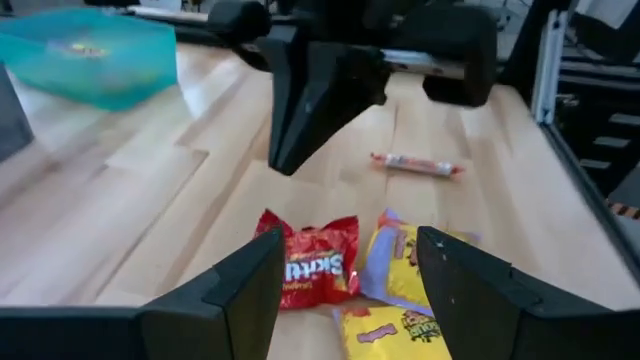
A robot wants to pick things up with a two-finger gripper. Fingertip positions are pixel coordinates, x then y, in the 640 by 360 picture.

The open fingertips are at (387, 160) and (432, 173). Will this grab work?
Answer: No

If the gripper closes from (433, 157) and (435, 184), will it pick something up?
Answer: Yes

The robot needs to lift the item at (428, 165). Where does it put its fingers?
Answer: [[398, 177], [419, 156]]

